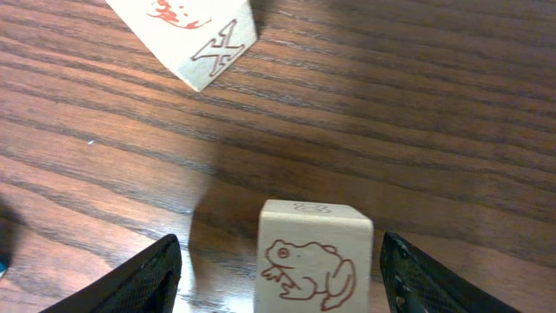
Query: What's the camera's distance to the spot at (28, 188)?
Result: 11 centimetres
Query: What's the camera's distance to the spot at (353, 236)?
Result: 7 centimetres
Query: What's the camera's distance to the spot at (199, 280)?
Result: 11 centimetres
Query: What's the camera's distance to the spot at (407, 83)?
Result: 11 centimetres
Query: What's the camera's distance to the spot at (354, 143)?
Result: 11 centimetres
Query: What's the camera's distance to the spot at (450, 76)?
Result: 11 centimetres
